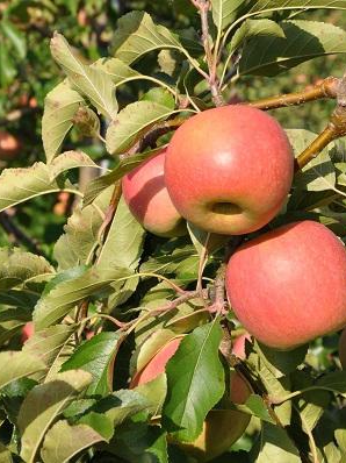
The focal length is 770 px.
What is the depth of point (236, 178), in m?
0.851
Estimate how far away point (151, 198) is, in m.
1.025
